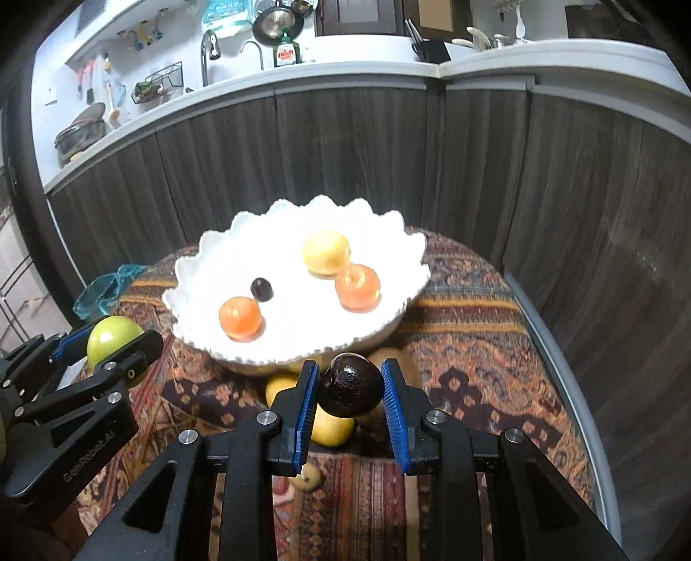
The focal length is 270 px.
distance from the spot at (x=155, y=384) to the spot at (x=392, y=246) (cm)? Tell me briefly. 32cm or so.
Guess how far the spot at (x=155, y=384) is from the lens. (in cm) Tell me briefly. Roughly 22cm from the viewpoint.
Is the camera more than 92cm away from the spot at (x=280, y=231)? no
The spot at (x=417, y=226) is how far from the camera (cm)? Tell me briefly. 81cm or so.
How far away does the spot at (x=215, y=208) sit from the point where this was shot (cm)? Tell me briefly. Estimated at 74cm.
